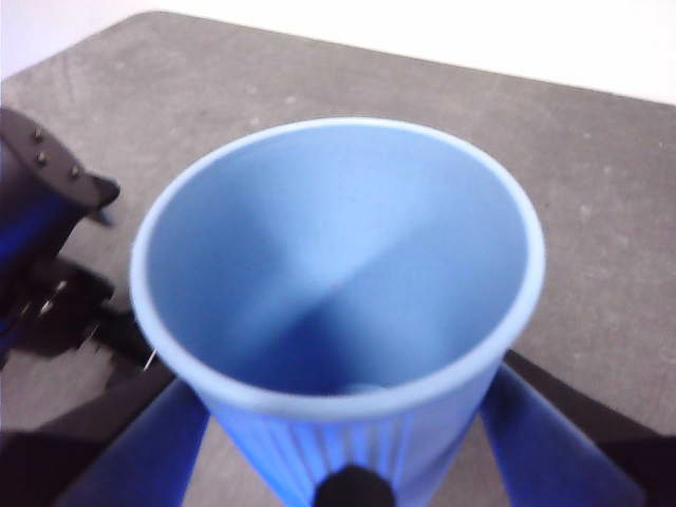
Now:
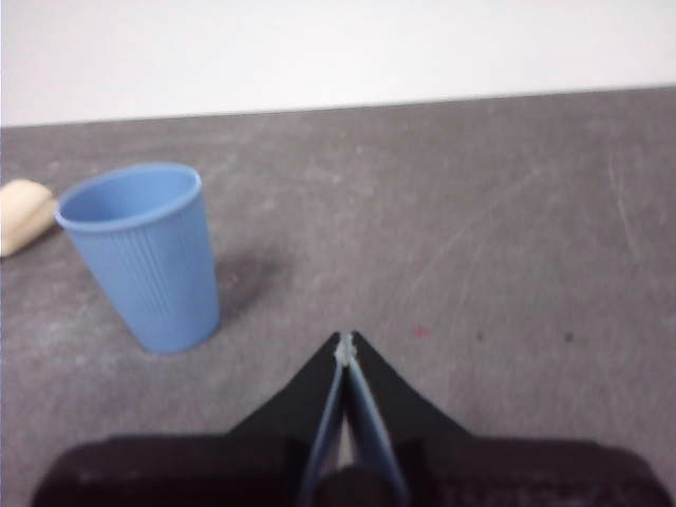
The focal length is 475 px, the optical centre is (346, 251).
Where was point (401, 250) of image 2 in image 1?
[664, 339]
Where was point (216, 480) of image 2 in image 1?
on the gripper
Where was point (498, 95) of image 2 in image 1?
out of view
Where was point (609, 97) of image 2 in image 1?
out of view
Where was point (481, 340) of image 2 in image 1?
out of view
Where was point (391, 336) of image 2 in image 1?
hidden
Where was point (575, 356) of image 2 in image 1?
out of view
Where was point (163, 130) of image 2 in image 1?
[387, 74]
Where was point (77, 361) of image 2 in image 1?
hidden
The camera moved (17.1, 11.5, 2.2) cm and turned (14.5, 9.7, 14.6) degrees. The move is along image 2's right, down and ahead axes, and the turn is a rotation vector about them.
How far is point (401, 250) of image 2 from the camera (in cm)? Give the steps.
In image 1: (664, 339)
Lens distortion: small
Corrected for the turn = (664, 339) rotated by (-14.5, -9.7, -14.6) degrees = (599, 383)
Shift in x = 599 − 401 = 198 px
Pixels from centre = 599 − 346 = 253 px
Depth = (focal length × move right − pixels from centre × move ahead) ÷ shift = (475 × 17.1 − 253 × 2.2) ÷ 198 = (8122.5 − 556.6) ÷ 198 = 7565.9 ÷ 198 = 38.2 cm
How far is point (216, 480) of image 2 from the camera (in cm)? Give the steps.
In image 1: it moves with the camera, so can't triangulate
Depth ≈ 5.2 cm
